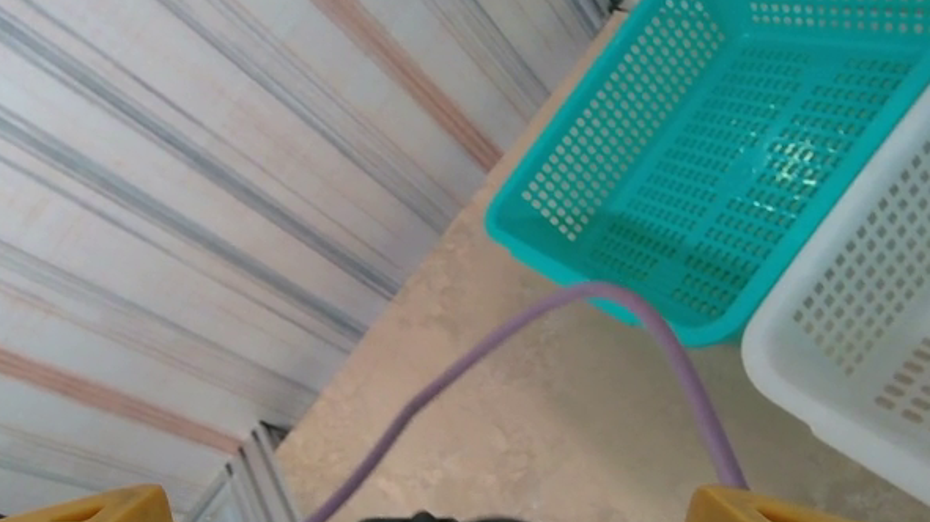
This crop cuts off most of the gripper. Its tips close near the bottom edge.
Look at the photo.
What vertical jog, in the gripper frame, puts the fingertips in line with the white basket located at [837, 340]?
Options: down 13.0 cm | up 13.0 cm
down 13.0 cm
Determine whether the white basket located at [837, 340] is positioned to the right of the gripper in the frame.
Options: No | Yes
Yes
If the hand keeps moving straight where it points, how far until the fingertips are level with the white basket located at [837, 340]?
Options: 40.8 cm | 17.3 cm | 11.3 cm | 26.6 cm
26.6 cm
